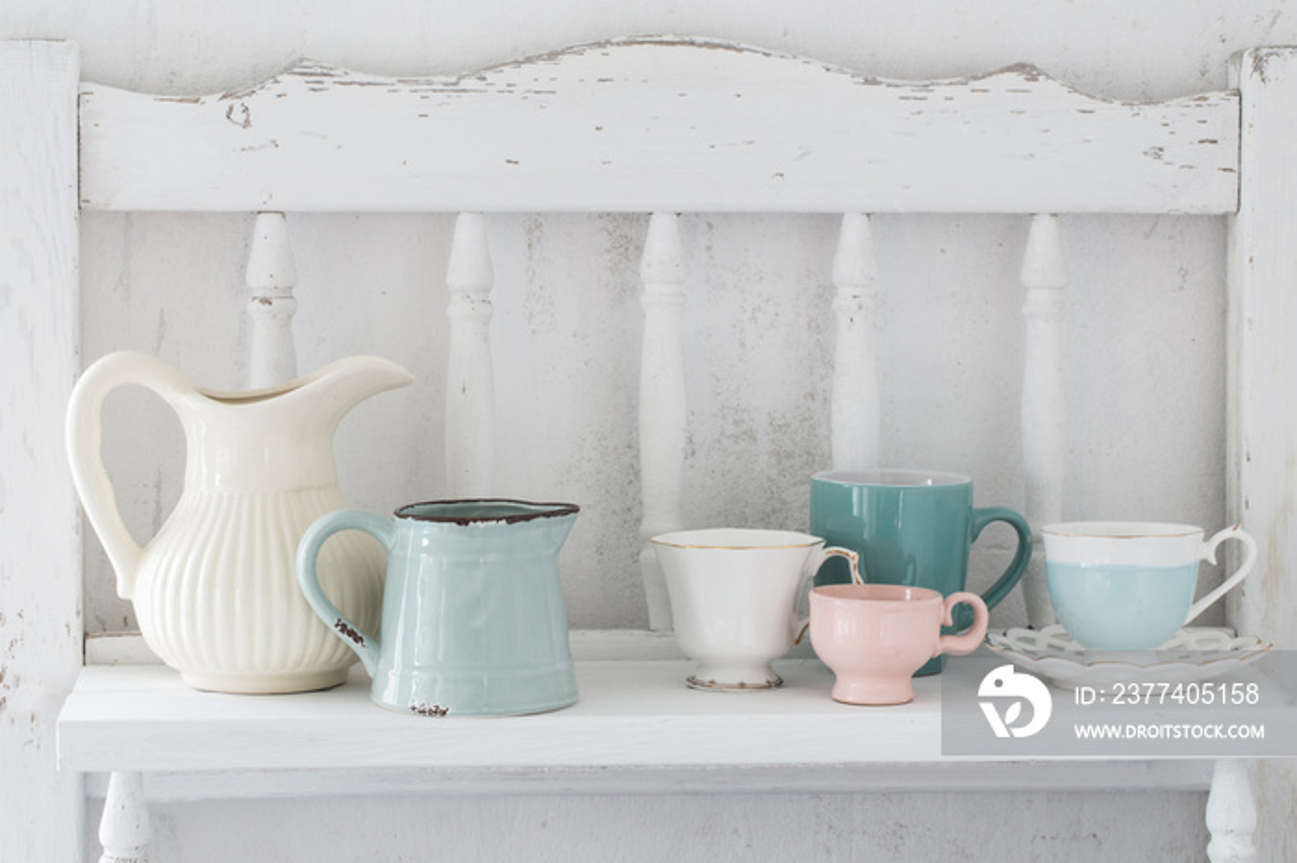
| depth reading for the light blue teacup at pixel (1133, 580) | 108.0 cm |
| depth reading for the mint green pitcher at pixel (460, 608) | 103.2 cm |
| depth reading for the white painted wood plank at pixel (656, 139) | 118.0 cm |
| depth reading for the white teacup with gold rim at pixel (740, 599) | 107.6 cm |
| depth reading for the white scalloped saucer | 107.9 cm |
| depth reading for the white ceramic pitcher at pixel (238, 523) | 107.0 cm |
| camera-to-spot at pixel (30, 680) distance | 117.0 cm |
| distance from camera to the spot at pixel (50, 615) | 117.1 cm |
